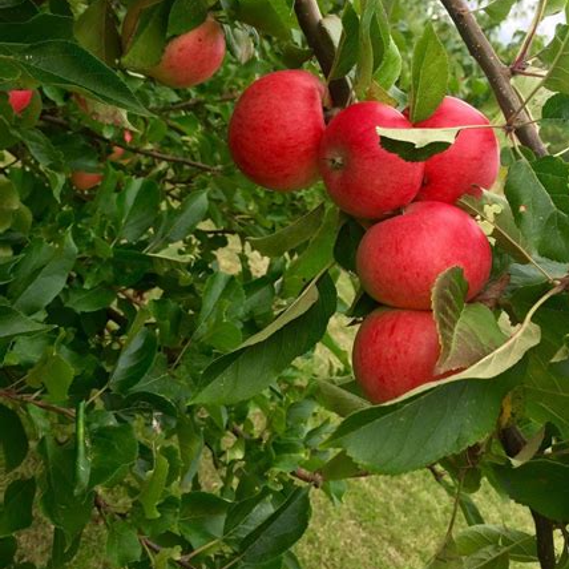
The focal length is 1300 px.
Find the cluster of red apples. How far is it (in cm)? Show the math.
Position in the image: (382, 206)
Edges: (299, 71), (446, 374)
Apparent size = √((446 - 299)² + (374 - 71)²) = 337 px
Physical size ≈ 17.4 cm
Distance = focal length × physical size / apparent size = 1300 × 17.4 / 337 = 67.1 cm
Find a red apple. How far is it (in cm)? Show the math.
Position in the image: (422, 254)
Edges: (356, 271), (485, 237)
Apparent size = √((485 - 356)² + (271 - 237)²) = 133 px
Physical size ≈ 6.7 cm
Distance = focal length × physical size / apparent size = 1300 × 6.7 / 133 = 65.5 cm
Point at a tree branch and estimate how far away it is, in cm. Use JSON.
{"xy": [480, 56], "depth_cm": 68.5}
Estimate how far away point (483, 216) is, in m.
0.672
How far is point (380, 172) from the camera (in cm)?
66.7
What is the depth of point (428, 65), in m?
0.659
